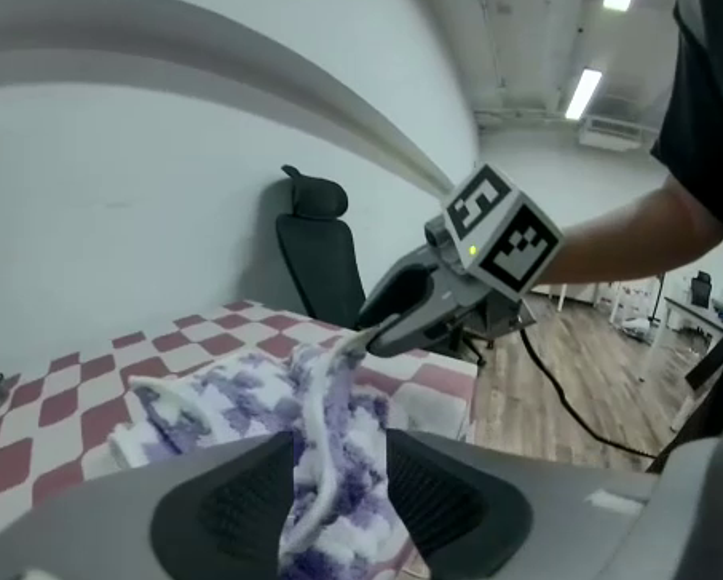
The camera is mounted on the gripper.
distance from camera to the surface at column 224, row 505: 4.0 centimetres
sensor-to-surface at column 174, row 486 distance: 3.7 centimetres
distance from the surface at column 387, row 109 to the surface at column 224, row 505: 132.6 centimetres
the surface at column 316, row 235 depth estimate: 77.6 centimetres
